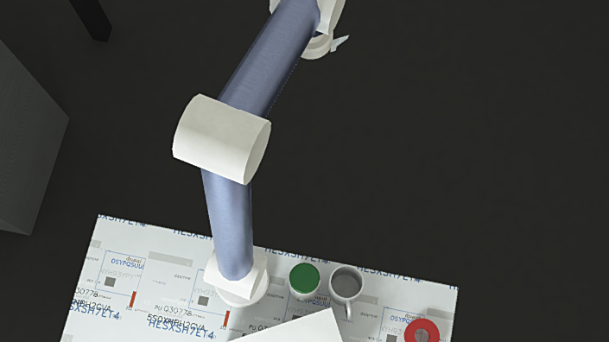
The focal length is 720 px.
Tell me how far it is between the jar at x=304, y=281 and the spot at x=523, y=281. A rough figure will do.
Close to 4 feet.
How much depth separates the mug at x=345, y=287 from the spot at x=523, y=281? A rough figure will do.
3 feet.
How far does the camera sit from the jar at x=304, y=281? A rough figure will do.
That's 5 feet.
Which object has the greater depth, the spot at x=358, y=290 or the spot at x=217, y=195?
Looks like the spot at x=358, y=290.
